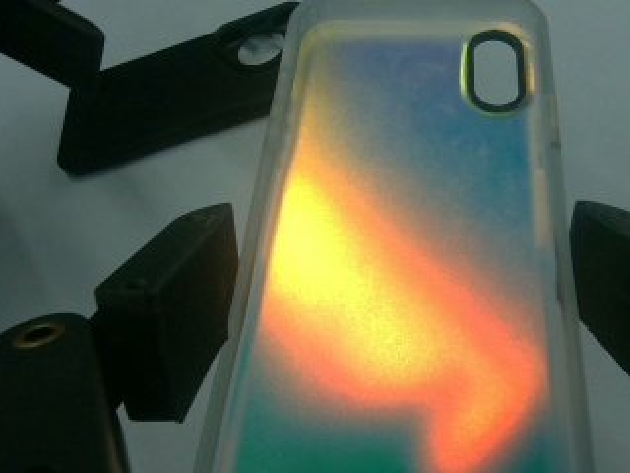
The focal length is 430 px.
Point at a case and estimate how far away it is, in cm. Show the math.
Pixel: (408, 276)
Edges: (245, 236), (567, 236)
Apparent size = 567 - 245 = 322 px
Physical size ≈ 6.9 cm
Distance from the camera = focal length · physical size / apparent size = 430 · 6.9 / 322 = 9.2 cm
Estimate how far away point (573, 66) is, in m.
0.21
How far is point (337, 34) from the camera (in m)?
0.11
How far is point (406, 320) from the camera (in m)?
0.08
